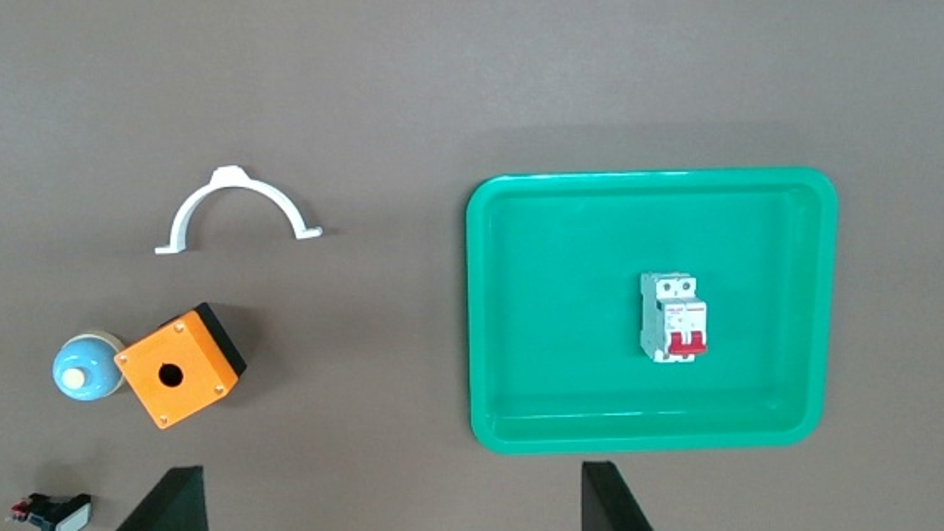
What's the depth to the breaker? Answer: 54.6 centimetres.
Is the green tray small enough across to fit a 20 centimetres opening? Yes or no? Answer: No.
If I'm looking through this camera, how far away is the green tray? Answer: 61.6 centimetres.
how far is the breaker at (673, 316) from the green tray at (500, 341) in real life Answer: 16.1 centimetres.
